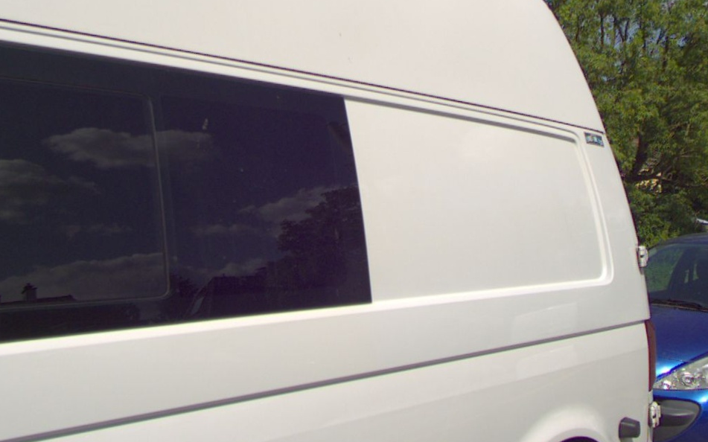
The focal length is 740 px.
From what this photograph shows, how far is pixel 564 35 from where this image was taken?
307 centimetres

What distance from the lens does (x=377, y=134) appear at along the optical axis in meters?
2.06

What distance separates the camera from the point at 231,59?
5.87 feet

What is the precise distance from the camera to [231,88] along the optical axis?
6.36 feet

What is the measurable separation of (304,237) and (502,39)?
1.29 meters

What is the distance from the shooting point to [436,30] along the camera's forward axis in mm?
2479

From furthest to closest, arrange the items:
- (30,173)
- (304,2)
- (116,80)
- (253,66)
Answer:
(304,2)
(253,66)
(116,80)
(30,173)

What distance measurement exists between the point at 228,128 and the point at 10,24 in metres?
0.54

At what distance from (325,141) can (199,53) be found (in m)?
0.48

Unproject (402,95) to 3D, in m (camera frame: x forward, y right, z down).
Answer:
(2.18, 0.14, -0.36)

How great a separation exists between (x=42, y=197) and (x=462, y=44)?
151cm

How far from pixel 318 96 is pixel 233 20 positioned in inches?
15.0

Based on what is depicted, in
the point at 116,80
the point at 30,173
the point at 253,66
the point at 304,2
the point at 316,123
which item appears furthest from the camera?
the point at 316,123

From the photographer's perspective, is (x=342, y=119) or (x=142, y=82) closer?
(x=142, y=82)

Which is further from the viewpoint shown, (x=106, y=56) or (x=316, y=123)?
(x=316, y=123)

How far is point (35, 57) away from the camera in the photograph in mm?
1572

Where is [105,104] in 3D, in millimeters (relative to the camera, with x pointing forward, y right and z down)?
(1663, -560, -253)

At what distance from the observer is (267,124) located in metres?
1.84

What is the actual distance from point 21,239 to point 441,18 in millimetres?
1547

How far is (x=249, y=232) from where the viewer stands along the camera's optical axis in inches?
68.3

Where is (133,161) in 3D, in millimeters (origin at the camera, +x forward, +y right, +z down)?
(1622, -486, -125)

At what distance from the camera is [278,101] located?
6.43 ft

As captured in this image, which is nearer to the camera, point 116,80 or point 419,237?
point 116,80
